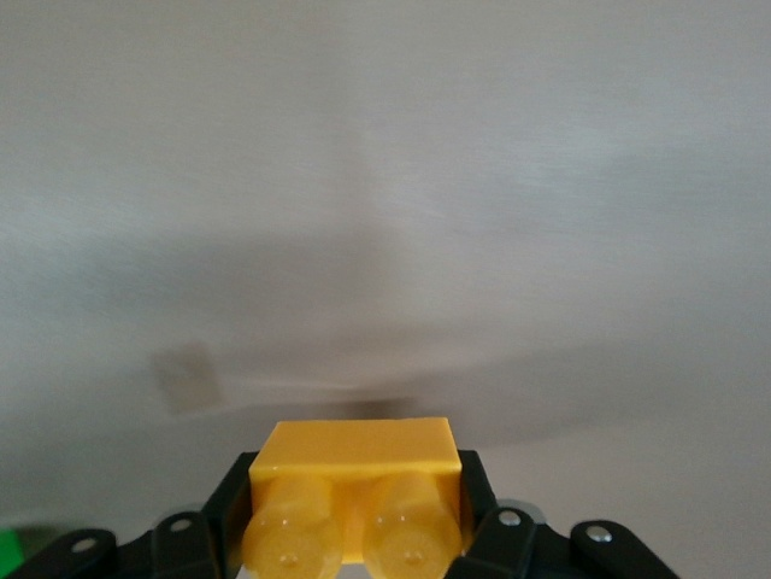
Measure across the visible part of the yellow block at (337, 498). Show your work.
Physical span ≈ 5.9 cm
Edges: (253, 498), (459, 498)
Apparent span = 459 - 253 = 206 px
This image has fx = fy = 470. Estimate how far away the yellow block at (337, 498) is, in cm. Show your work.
Distance = focal length * physical span / apparent span = 470 * 5.9 / 206 = 13.5 cm
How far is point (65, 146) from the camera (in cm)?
17.6
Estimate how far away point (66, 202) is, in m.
0.179
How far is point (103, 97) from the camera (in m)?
0.174
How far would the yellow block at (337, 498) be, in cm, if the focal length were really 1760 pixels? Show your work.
Distance = focal length * physical span / apparent span = 1760 * 5.9 / 206 = 50.4 cm
